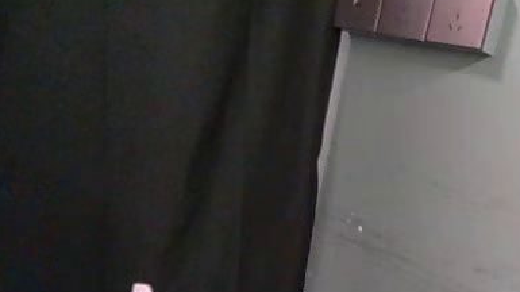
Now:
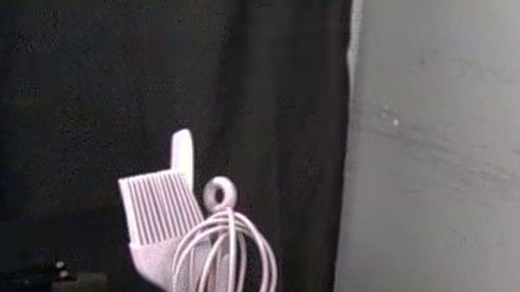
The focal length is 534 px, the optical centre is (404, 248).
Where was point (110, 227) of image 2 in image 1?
out of view
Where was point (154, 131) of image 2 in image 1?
[114, 222]
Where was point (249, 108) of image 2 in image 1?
[216, 207]
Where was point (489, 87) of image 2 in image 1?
[452, 206]
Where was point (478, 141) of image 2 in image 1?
[439, 256]
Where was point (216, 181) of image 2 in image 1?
out of view
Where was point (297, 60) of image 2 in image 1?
[269, 164]
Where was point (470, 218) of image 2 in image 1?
out of view
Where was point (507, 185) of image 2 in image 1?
out of view
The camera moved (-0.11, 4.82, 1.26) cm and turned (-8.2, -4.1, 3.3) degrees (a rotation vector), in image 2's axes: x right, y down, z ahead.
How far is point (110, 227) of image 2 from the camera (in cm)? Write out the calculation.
In image 1: out of view, so can't triangulate
Estimated depth ≈ 74.7 cm
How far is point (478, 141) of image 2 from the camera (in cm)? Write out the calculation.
In image 1: (439, 256)
Lens distortion: small
Without the rotation = (439, 256) rotated by (8.2, 4.1, -3.3) degrees = (476, 176)
Disparity in y = 176 − 141 = 35 px
Pixels from centre = 176 − 248 = -72 px
Depth = (focal length × move down − pixels from centre × move ahead) / disparity = (534 × 4.82 − (-72) × 1.26) / 35 = (2573.88 − (-90.72)) / 35 = 2664.6 / 35 = 76.1 cm
